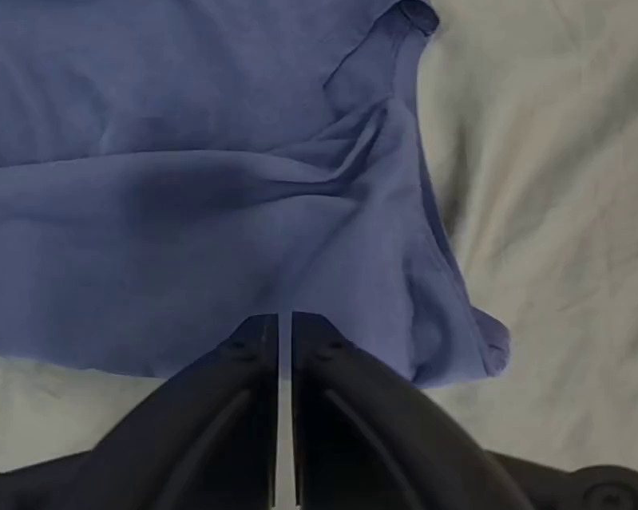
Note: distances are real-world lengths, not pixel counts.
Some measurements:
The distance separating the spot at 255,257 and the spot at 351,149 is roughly 66 millimeters.
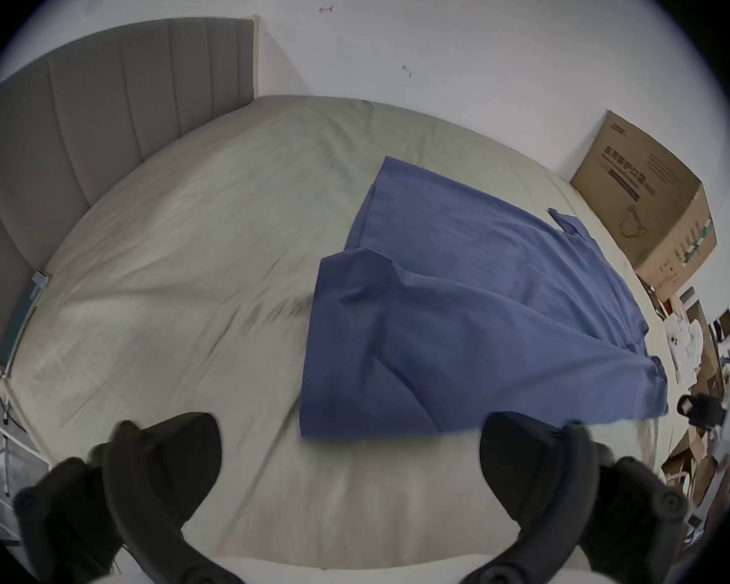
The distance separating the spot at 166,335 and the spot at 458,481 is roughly 239 millimeters.
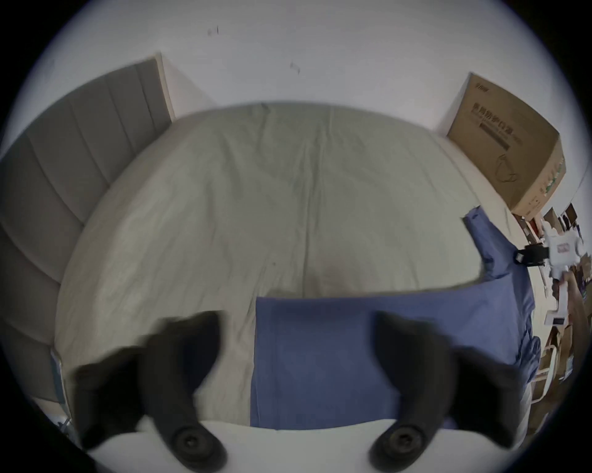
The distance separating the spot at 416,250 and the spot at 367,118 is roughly 598 millimeters.
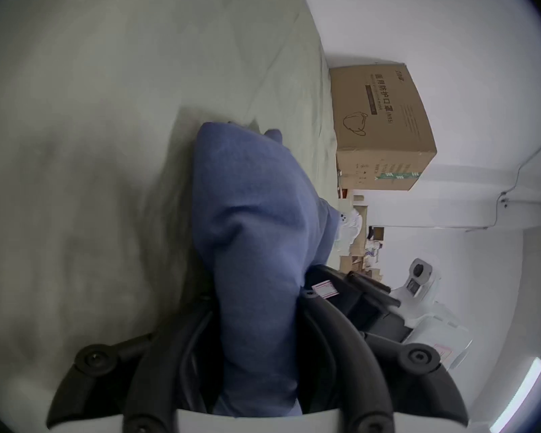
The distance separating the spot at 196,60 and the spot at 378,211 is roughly 3110 millimeters.
